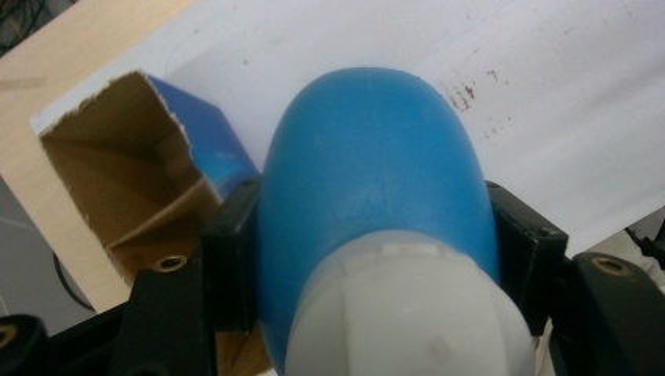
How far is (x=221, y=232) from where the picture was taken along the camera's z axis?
74 mm

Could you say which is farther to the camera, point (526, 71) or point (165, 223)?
point (526, 71)

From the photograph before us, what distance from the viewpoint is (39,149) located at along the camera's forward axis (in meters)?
0.433

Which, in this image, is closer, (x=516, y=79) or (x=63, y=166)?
(x=63, y=166)

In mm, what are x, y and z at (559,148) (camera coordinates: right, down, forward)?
(269, -47, 397)

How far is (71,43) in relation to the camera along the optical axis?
423 mm

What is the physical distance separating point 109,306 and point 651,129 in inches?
27.76

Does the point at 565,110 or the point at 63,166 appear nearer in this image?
the point at 63,166

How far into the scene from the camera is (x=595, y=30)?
1.262 feet

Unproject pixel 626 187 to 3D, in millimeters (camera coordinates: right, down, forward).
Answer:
(349, 0, 397)

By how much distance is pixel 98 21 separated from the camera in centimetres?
41.8

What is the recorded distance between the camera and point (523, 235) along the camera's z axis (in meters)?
0.077

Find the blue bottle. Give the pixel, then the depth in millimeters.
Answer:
(377,179), 74 millimeters

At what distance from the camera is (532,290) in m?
0.077

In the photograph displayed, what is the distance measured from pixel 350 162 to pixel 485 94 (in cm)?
37.9

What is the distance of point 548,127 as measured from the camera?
1.297 ft

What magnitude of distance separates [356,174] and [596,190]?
448 mm

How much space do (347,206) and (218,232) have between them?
0.029 metres
